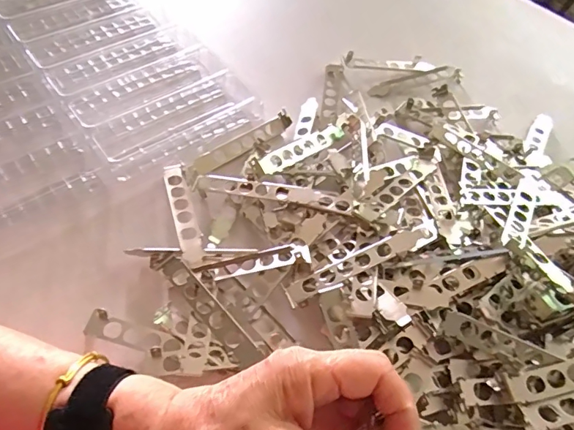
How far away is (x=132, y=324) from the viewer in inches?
13.82

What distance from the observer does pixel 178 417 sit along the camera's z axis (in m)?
0.238

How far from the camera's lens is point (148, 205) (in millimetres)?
418

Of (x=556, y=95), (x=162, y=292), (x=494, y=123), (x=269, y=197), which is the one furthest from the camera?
(x=556, y=95)

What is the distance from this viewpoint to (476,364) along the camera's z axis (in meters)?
0.336

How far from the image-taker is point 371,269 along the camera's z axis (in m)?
0.361

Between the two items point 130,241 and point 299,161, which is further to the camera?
point 299,161

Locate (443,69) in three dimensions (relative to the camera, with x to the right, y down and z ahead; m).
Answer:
(0.188, -0.176, 0.549)

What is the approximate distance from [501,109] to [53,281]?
1.681ft

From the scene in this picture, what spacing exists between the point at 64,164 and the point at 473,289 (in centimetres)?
38.9

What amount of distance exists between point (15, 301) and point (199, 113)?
25.6 centimetres

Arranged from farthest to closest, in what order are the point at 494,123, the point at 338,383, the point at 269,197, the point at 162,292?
the point at 494,123 > the point at 269,197 > the point at 162,292 > the point at 338,383

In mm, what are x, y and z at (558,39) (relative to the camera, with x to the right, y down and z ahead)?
(376, -243, 632)

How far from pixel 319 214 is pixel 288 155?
0.076m

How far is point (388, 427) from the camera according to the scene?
239 mm

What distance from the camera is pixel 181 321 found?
353mm

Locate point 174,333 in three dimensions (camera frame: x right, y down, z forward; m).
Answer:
(-0.085, 0.090, 0.347)

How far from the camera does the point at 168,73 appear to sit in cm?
52.0

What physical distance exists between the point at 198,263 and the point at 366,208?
0.150 m

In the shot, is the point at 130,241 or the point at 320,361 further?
the point at 130,241

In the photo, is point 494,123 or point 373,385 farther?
point 494,123

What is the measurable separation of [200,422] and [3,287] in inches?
8.88

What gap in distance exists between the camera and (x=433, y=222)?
1.291 feet
